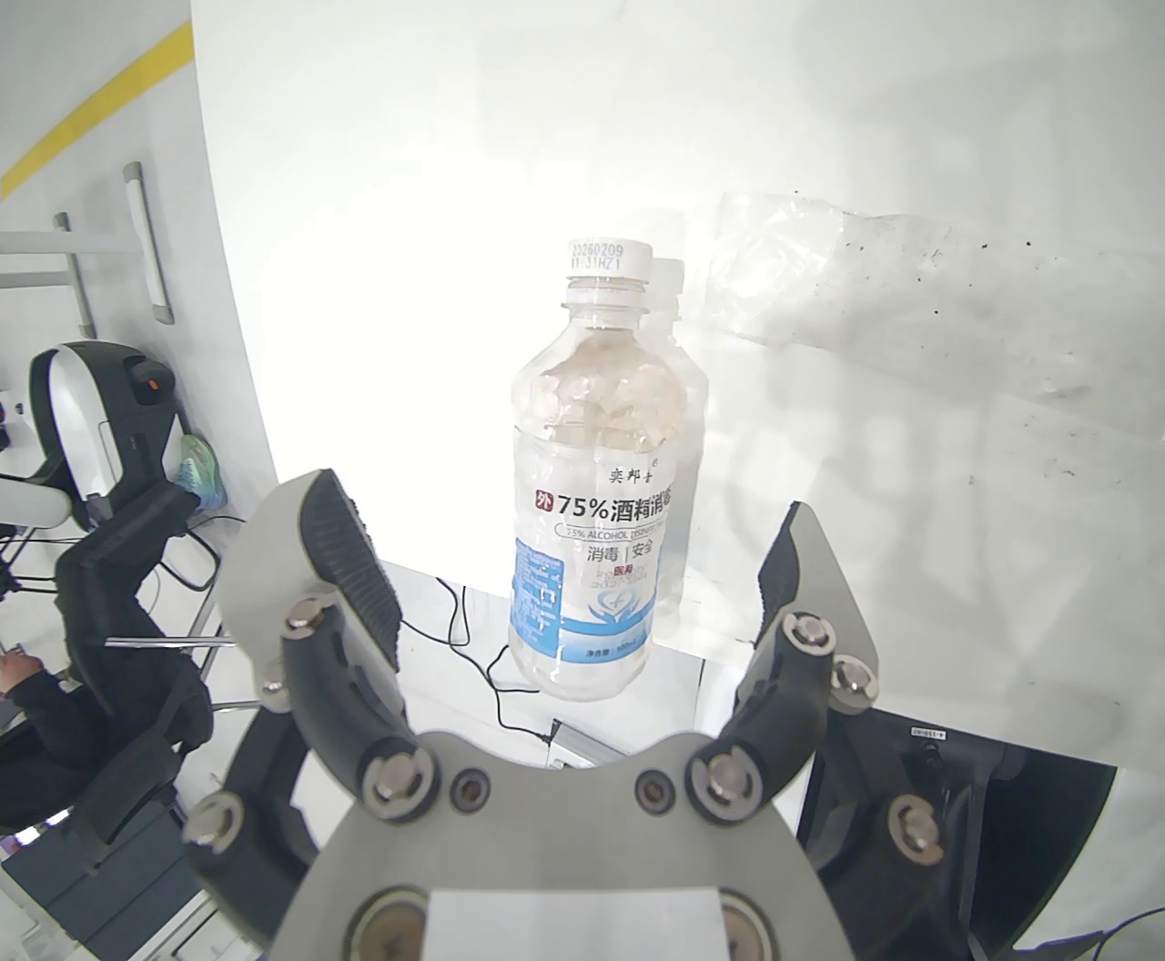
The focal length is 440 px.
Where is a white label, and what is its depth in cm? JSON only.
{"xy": [592, 511], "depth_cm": 15.2}
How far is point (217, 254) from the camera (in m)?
1.17
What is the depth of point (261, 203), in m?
0.25
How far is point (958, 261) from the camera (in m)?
0.13
